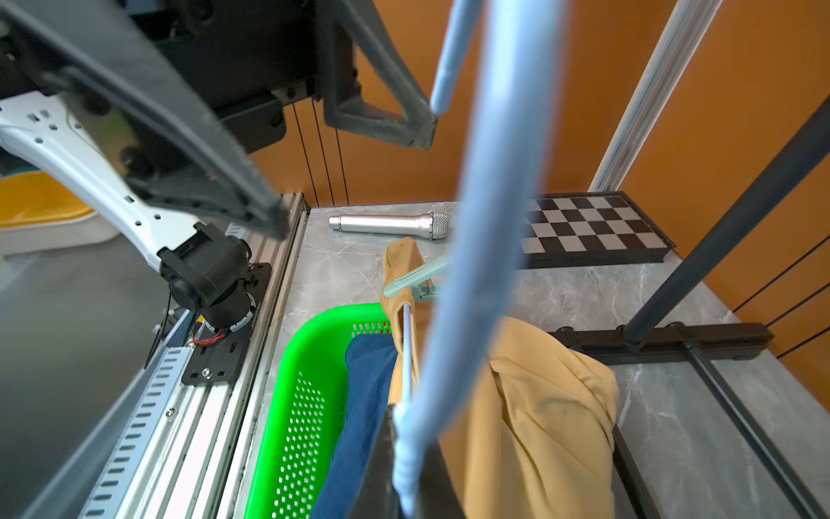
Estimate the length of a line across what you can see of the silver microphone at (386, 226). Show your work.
True size ≈ 23.3 cm
Endpoints: (329, 226), (448, 226)
Size in pixels = 448 - 329 = 119 px
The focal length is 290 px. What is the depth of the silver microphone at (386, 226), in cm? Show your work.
Depth = focal length × true size / size in pixels = 290 × 23.3 / 119 = 56.8 cm
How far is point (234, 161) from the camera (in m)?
0.077
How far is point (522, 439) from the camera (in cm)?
22.8
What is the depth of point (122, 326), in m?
0.444
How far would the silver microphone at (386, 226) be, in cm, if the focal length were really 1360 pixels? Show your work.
Depth = focal length × true size / size in pixels = 1360 × 23.3 / 119 = 266.3 cm
